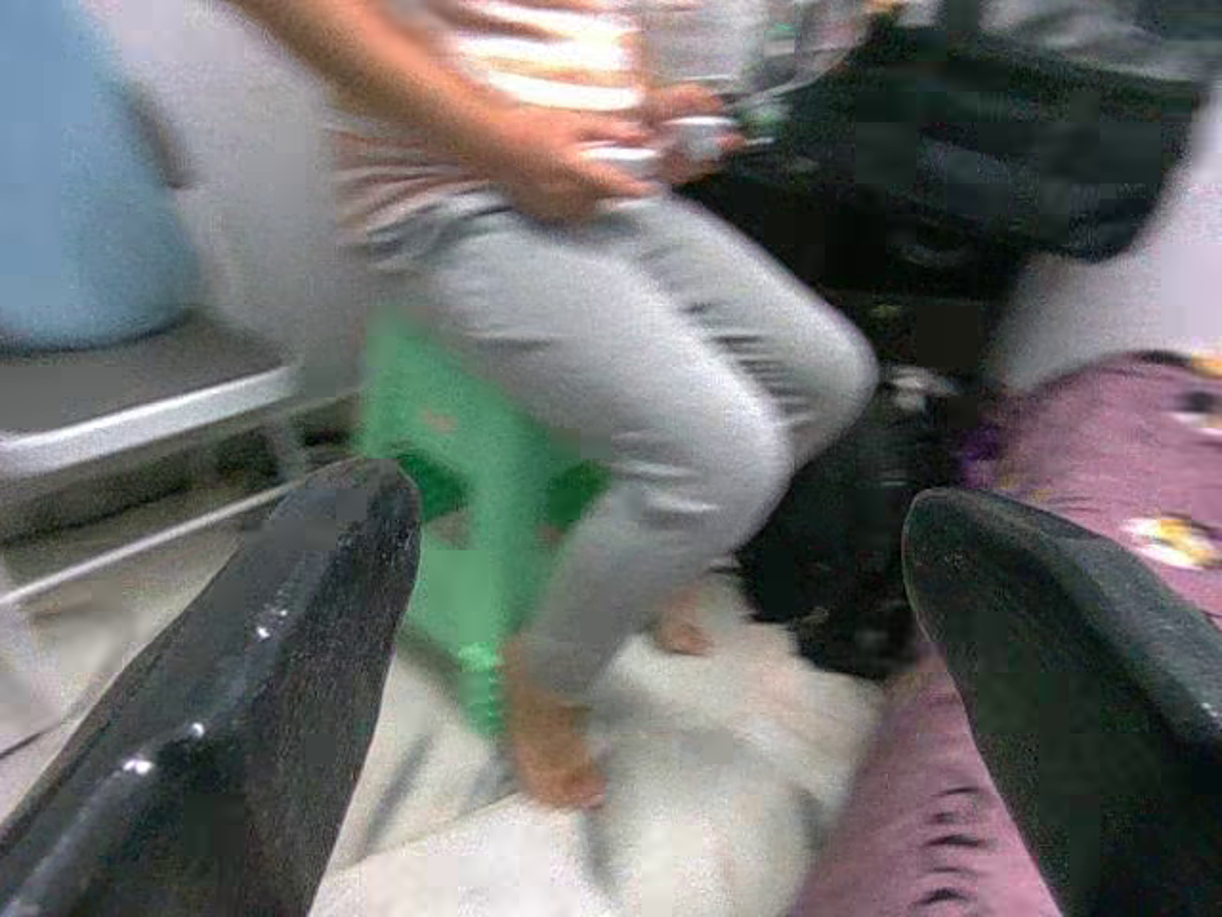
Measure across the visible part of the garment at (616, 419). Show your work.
Actual span ≈ 43.9 cm
Endpoints: (421, 214), (736, 545)
Span in pixels = sqrt((736 - 421)^2 + (545 - 214)^2) = 457 px
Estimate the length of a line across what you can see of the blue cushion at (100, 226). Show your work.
Actual span ≈ 38.3 cm
Endpoints: (100, 41), (100, 344)
Span in pixels = 344 - 41 = 303 px
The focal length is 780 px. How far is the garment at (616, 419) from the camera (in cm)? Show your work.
Depth = focal length * actual span / span in pixels = 780 * 43.9 / 457 = 74.9 cm
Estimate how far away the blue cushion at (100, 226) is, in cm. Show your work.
Depth = focal length * actual span / span in pixels = 780 * 38.3 / 303 = 98.6 cm
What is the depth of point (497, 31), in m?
0.757
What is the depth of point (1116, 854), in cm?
6.6
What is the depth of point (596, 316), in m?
0.722
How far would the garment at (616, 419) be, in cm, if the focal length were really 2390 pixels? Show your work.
Depth = focal length * actual span / span in pixels = 2390 * 43.9 / 457 = 229.6 cm
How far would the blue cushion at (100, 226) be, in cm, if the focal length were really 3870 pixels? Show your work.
Depth = focal length * actual span / span in pixels = 3870 * 38.3 / 303 = 489.2 cm
